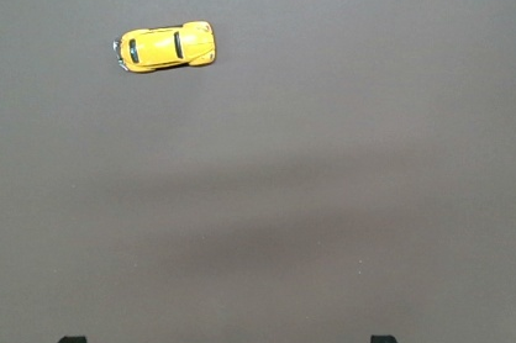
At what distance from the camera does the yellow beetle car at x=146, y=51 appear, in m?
Approximately 0.523 m.
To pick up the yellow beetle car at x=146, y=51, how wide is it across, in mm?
Close to 43 mm.
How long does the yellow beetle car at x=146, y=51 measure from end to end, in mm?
Best guess, 112 mm.
